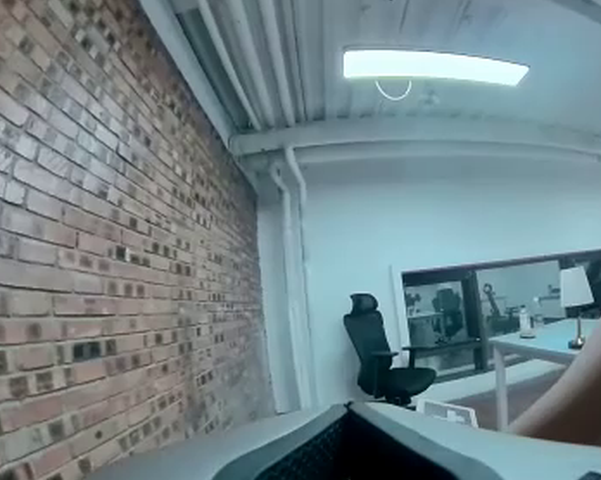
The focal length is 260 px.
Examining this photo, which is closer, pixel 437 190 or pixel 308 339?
pixel 308 339

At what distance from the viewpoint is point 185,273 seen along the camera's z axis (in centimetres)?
123.3

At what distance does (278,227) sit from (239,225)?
0.58m

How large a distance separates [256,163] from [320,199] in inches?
28.51

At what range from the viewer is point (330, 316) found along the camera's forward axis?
2335 millimetres

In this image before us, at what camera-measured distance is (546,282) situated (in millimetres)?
2304

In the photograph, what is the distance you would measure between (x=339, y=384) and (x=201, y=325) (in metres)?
1.53

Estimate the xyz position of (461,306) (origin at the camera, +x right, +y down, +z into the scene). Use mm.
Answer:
(1735, 711, 2383)

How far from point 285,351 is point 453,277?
191.8 centimetres

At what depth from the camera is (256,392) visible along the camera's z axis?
5.973 feet

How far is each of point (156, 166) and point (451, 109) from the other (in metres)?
2.60

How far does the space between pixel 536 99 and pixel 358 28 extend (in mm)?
1977

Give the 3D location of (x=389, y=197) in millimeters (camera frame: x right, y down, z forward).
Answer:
(902, -451, 2546)

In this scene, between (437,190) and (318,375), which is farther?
(437,190)

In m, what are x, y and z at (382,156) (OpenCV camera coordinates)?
(0.705, -0.757, 2.172)

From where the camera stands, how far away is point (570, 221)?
226.4 cm

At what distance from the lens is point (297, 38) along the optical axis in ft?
5.47

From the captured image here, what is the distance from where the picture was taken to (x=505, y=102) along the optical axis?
6.484 feet

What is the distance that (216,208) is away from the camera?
1.71 m

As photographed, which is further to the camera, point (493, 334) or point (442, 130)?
point (493, 334)

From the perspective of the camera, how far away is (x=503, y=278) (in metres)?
2.38
